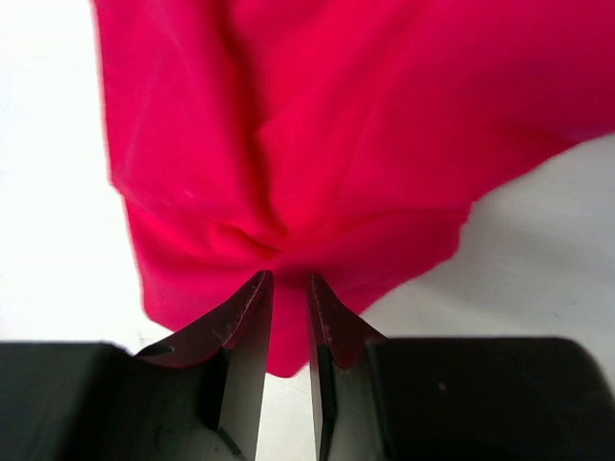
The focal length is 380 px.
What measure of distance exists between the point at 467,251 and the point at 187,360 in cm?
13.3

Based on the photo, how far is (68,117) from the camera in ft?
0.783

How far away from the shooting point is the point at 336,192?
166 mm

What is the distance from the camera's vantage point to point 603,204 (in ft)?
0.457

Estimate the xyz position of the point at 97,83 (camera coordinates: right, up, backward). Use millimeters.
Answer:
(-124, 87, -221)

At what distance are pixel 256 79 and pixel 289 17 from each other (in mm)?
29

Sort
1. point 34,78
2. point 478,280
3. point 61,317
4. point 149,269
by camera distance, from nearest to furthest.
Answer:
point 478,280 < point 149,269 < point 34,78 < point 61,317

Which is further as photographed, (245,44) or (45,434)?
(245,44)

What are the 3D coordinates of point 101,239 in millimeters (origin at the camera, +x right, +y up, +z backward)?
(-143, -6, -258)

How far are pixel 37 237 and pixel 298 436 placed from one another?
9.63 inches

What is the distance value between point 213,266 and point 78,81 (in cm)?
14.4

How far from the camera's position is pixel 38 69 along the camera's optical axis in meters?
0.238

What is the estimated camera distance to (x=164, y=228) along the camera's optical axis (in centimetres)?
20.4

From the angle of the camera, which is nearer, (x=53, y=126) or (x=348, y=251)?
(x=348, y=251)

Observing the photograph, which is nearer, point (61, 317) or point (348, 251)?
point (348, 251)

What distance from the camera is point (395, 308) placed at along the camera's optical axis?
0.184 metres

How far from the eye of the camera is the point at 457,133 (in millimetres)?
145

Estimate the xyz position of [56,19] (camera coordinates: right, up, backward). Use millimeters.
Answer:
(-147, 124, -220)

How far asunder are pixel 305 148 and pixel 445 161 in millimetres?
59

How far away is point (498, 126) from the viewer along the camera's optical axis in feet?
0.461

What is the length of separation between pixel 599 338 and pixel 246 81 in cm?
18.4

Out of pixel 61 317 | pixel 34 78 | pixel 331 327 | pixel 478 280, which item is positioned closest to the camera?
pixel 331 327

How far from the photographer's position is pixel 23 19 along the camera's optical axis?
0.231m
